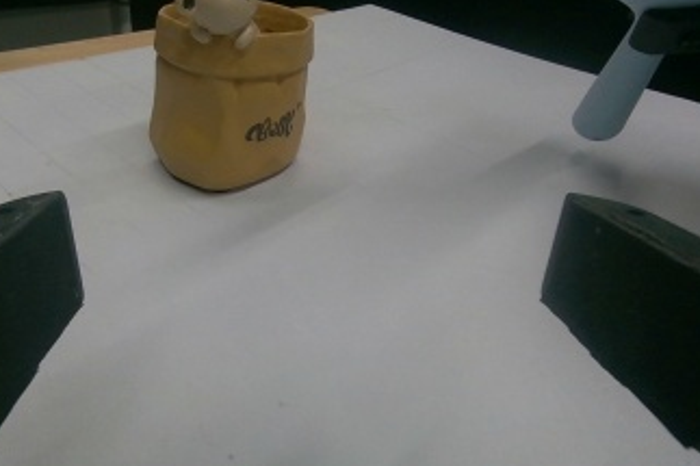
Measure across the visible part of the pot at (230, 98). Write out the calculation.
True span ≈ 7.3 cm
Opposite edges: (154, 80), (304, 88)
Span in the image = sqrt((304 - 154)^2 + (88 - 80)^2) = 150 px
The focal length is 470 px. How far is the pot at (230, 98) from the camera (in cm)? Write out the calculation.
Depth = focal length * true span / span in the image = 470 * 7.3 / 150 = 22.9 cm
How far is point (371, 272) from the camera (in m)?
0.209
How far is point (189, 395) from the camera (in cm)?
15.2
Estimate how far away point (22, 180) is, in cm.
23.4
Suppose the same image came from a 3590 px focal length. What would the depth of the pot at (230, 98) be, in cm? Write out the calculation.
Depth = focal length * true span / span in the image = 3590 * 7.3 / 150 = 174.7 cm
